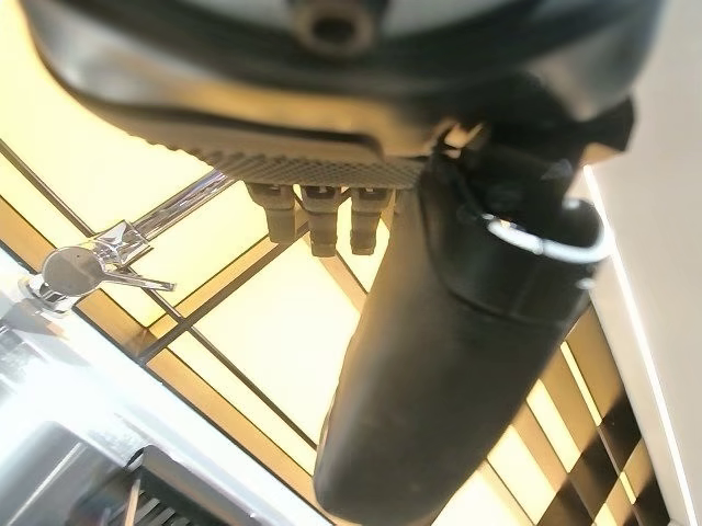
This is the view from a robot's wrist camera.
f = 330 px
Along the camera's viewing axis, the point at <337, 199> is 11.9 centimeters out.
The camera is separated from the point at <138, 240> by 35.8 centimeters.
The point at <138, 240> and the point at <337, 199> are 33.3 centimeters apart.
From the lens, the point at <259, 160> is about 7.0 centimeters away.
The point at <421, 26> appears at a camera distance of 4.6 centimeters.
